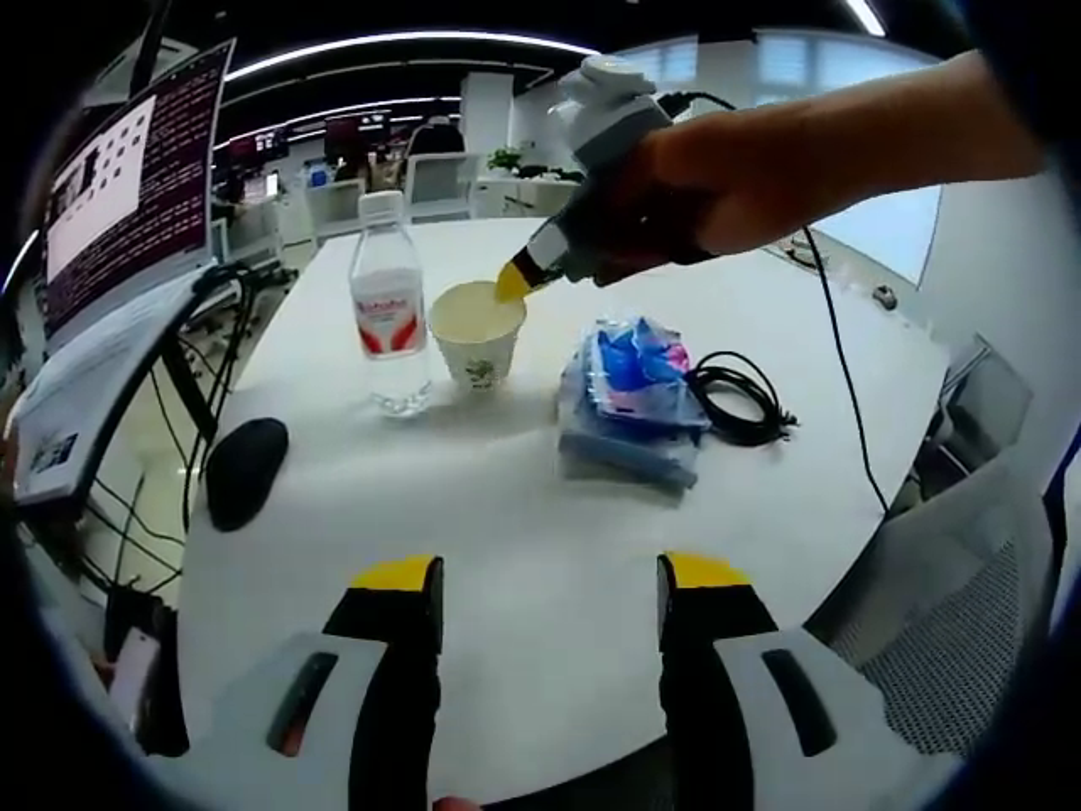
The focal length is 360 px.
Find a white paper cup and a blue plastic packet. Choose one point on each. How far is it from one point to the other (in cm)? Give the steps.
White paper cup: pixel (478, 335), depth: about 27.3 cm
Blue plastic packet: pixel (634, 397), depth: about 27.6 cm
Gap in the image plane: about 13.1 cm
Depth gap = 27.6 - 27.3 = 0.3 cm
Total distance = sqrt(gap in the image plane^2 + depth gap^2) = sqrt(13.1^2 + 0.3^2) = 13.1 cm
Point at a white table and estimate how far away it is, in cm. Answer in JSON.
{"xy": [505, 509], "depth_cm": 22.1}
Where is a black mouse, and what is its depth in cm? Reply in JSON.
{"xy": [247, 472], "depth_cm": 18.6}
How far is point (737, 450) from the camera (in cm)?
28.0
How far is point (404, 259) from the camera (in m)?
0.212
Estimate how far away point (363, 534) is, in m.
0.191
